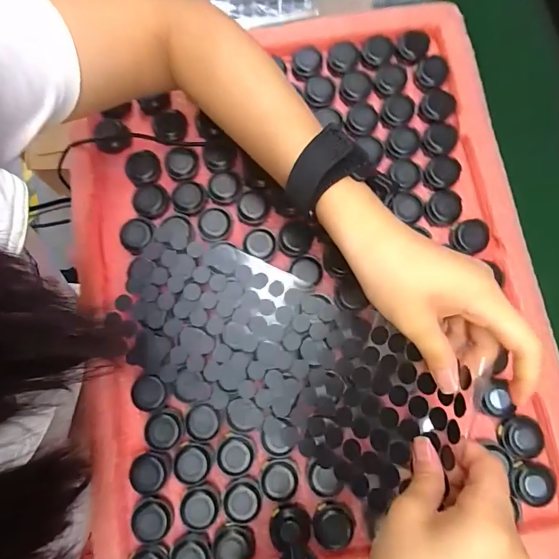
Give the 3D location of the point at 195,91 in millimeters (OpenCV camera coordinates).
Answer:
(-58, -130, 260)

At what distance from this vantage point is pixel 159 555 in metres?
0.268

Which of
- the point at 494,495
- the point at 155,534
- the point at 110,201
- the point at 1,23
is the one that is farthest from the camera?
the point at 110,201

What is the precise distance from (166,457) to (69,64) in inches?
10.62

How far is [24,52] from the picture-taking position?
206mm

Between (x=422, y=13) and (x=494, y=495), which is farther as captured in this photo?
(x=422, y=13)

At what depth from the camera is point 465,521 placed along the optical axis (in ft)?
0.570

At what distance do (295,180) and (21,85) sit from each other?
0.539 feet

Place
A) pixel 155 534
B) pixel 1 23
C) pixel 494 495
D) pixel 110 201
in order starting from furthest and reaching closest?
pixel 110 201 > pixel 155 534 > pixel 1 23 > pixel 494 495

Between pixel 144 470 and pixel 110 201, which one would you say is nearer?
pixel 144 470

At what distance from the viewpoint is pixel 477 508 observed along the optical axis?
0.176 metres

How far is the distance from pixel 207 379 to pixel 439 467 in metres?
0.167

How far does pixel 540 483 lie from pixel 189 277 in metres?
0.302

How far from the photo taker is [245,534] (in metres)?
0.271

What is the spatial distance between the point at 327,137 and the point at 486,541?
0.215 meters

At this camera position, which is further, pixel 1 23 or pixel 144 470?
pixel 144 470

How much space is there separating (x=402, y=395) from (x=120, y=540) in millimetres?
227

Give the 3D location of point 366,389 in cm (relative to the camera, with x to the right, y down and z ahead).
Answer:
(6.2, 7.8, 26.8)

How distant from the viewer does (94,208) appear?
324 millimetres

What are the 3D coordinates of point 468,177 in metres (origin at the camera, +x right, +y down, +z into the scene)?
(0.163, -0.088, 0.325)

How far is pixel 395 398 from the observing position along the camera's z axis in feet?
0.832

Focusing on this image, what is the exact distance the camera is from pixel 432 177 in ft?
1.044

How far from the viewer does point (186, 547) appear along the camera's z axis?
0.268 meters
